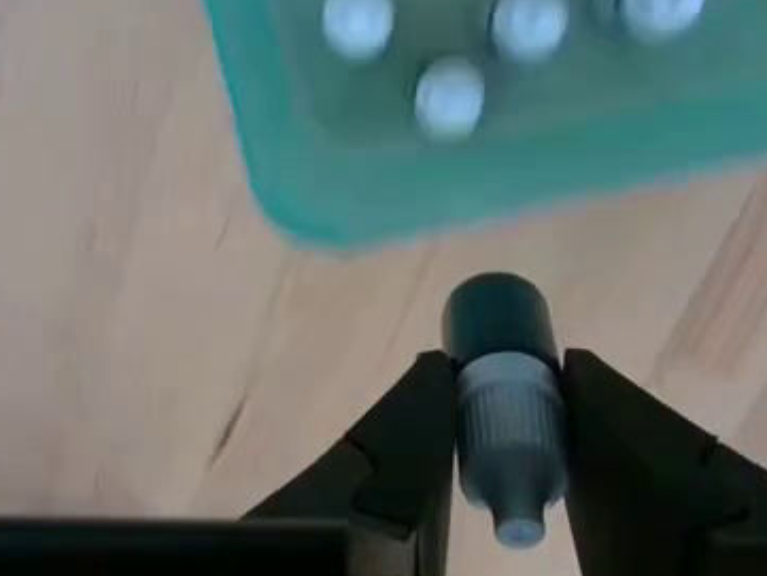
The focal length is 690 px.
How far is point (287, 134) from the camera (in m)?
0.211
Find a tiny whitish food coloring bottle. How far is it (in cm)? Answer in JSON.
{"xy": [358, 7], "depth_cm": 17.8}
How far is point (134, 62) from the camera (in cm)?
19.9
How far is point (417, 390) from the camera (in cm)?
8.8
